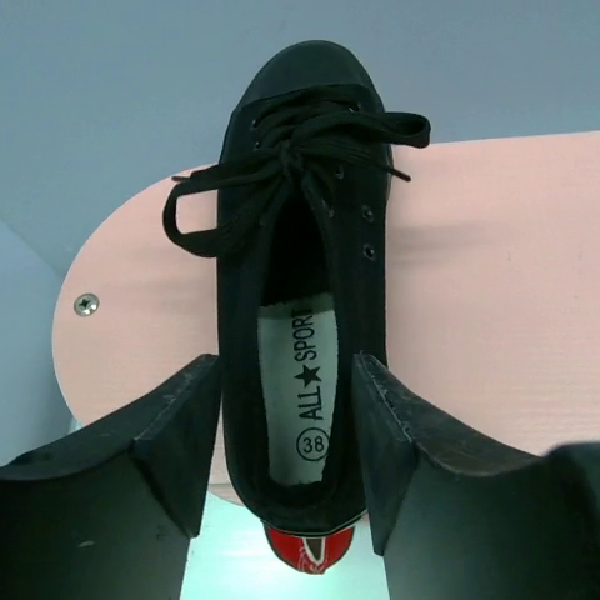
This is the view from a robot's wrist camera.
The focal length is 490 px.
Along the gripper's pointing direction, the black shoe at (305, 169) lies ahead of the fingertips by 9 cm.
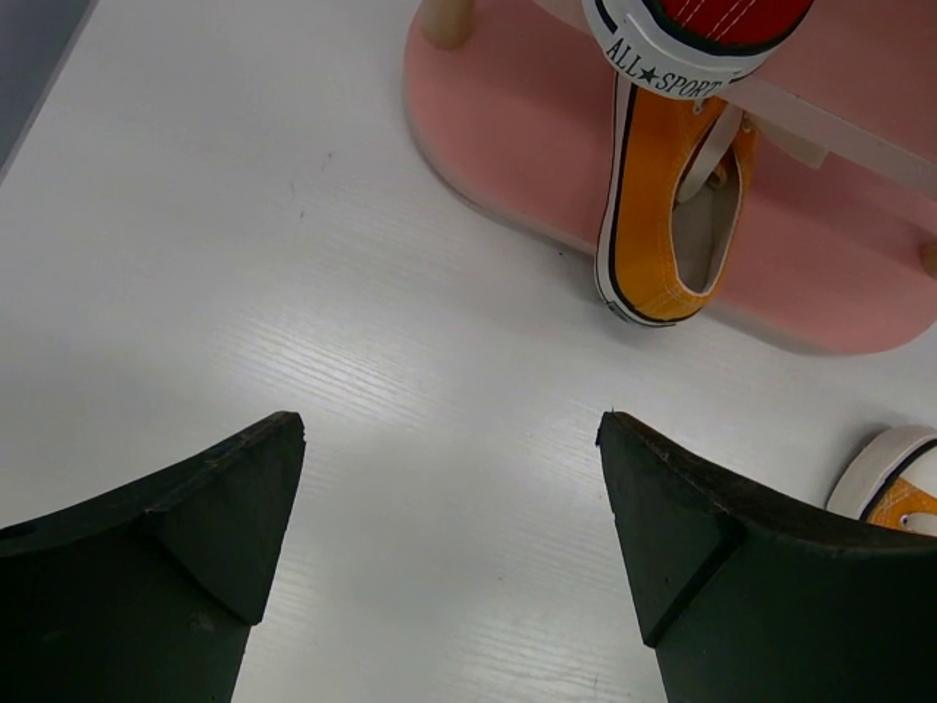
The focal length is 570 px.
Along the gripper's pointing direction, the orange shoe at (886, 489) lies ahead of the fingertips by 8 cm.
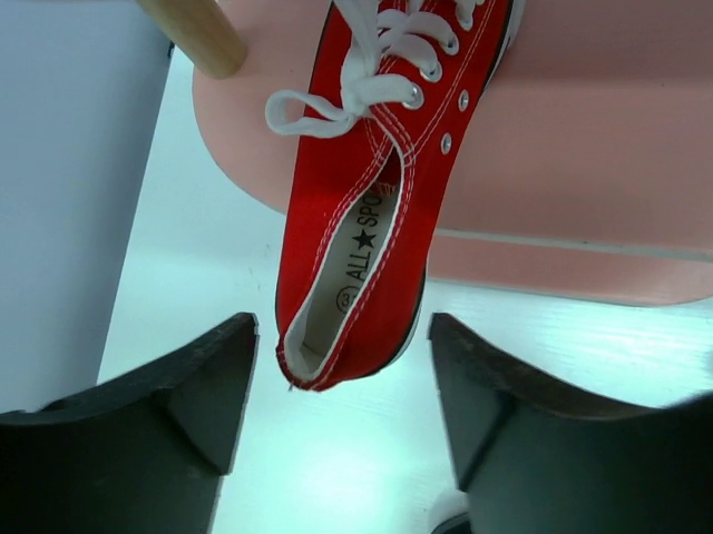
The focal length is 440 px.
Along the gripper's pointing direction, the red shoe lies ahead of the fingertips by 5 cm.
